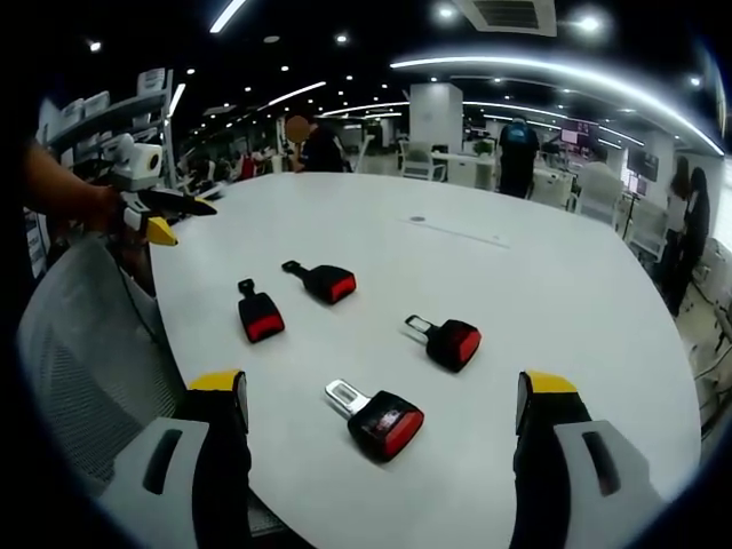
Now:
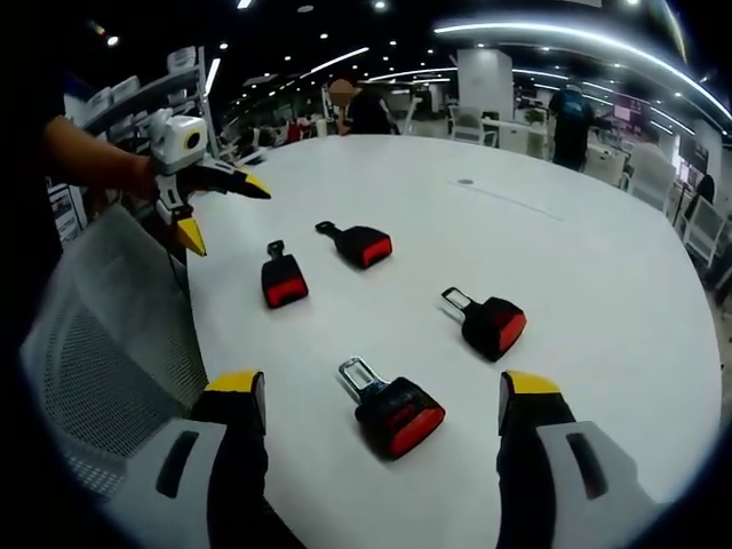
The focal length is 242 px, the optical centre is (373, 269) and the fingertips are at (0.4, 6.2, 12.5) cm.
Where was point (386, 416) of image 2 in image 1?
[376, 424]
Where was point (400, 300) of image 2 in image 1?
[368, 329]
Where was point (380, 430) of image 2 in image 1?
[372, 436]
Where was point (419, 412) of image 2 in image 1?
[403, 416]
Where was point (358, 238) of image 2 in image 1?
[325, 276]
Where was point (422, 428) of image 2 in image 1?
[407, 430]
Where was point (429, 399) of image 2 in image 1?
[409, 405]
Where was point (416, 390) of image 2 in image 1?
[397, 399]
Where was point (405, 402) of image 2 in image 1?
[390, 409]
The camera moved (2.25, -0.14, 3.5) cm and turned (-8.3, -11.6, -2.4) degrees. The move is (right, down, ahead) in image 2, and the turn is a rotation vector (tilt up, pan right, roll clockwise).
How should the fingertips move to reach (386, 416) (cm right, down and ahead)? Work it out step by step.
Same point in image 1: (376, 424)
Lens distortion: too large to triangulate
Depth by eye ≈ 13.9 cm
Right of the camera ≈ 0.9 cm
Down from the camera ≈ 9.8 cm
From the fingertips = (right, down, depth) - fingertips = (0.9, 9.8, 13.9) - (0.4, 6.2, 12.5) = (0.5, 3.6, 1.4) cm
Between the fingers? no
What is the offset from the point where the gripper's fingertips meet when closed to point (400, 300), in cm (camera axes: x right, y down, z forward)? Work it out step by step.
Same point in image 1: (368, 329)
Lens distortion: small
Without the rotation = (368, 329) rotated by (8.3, 11.6, 2.4) degrees = (415, 294)
Shift in x = 415 - 400 = 15 px
Pixels from centre = 415 - 373 = 42 px
Depth = (focal length * move right - pixels from centre * move ahead) / shift = (242 * 2.25 - 42 * 3.5) / 15 = (544.5 - 147) / 15 = 397.5 / 15 = 26.5 cm
Right of the camera = (x - centre x) * depth / focal length = (400 - 373) * 26.5 / 242 = 3.0 cm
Down from the camera = (y - centre y) * depth / focal length = (300 - 269) * 26.5 / 242 = 3.4 cm
From the fingertips = (right, down, depth) - fingertips = (3.0, 3.4, 26.5) - (0.4, 6.2, 12.5) = (2.6, -2.8, 14.0) cm
Between the fingers? no
